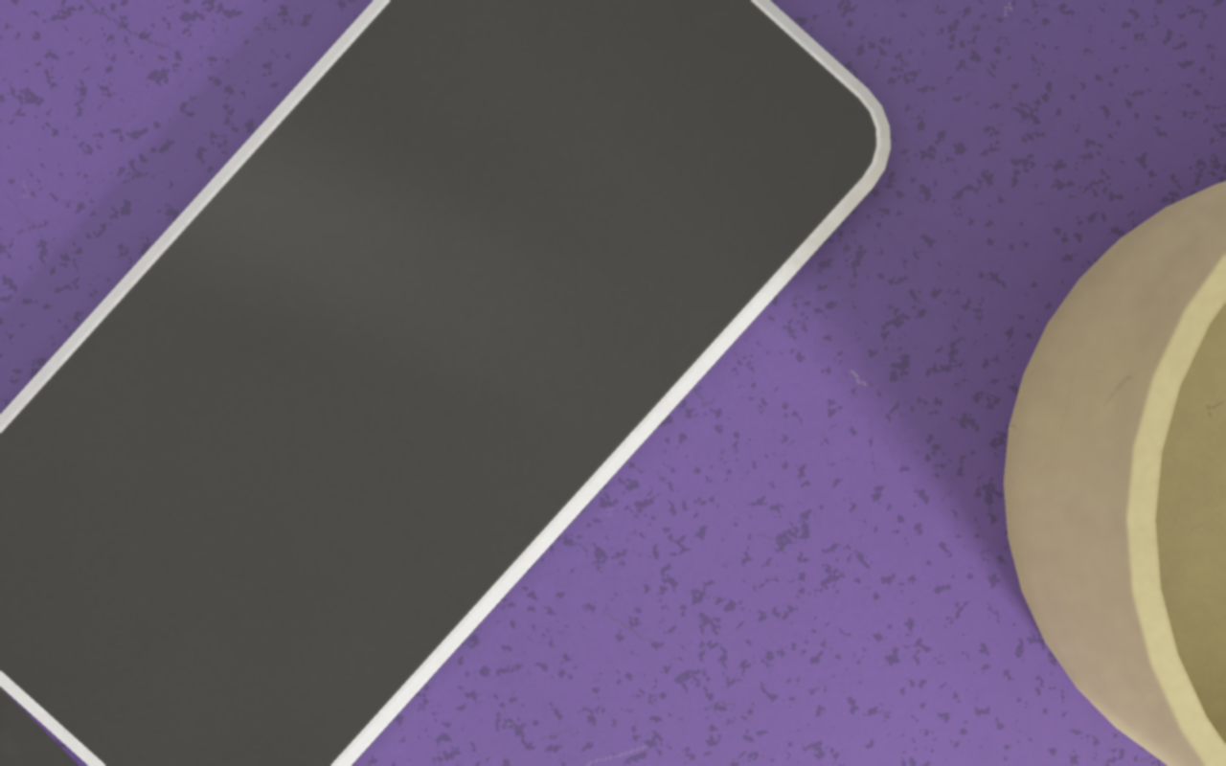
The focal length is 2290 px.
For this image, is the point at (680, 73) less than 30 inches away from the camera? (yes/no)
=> yes
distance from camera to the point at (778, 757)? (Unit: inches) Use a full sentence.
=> The point at (778, 757) lies at roughly 12.8 inches from the camera.
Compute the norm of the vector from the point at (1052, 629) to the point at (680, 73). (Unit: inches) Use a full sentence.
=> The point at (1052, 629) and the point at (680, 73) sit about 3.6 inches from each other.
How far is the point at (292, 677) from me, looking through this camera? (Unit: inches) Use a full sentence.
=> Relative to the camera, the point at (292, 677) sits at a depth of 12.5 inches.
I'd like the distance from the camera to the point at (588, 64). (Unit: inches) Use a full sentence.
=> The distance between the lens and the point at (588, 64) is 12.5 inches.
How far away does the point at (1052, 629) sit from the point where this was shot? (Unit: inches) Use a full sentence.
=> The estimated depth of the point at (1052, 629) from the camera is 12.3 inches.
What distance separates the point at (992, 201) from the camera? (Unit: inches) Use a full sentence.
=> From the lens, the point at (992, 201) is about 12.8 inches away.
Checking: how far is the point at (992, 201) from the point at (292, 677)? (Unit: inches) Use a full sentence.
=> The direct distance between the point at (992, 201) and the point at (292, 677) works out to 4.7 inches.
